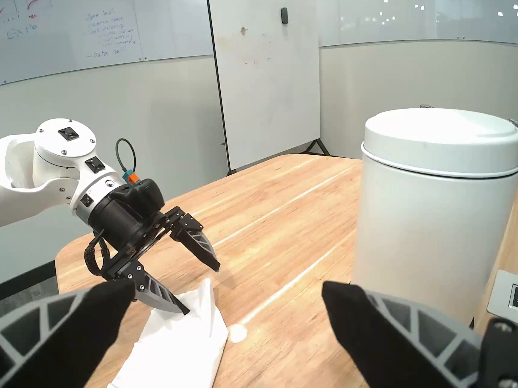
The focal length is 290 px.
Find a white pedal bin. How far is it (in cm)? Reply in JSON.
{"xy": [440, 170], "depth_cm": 23.6}
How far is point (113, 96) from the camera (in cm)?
184.7
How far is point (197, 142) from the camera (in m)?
2.36
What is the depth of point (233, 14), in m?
1.93
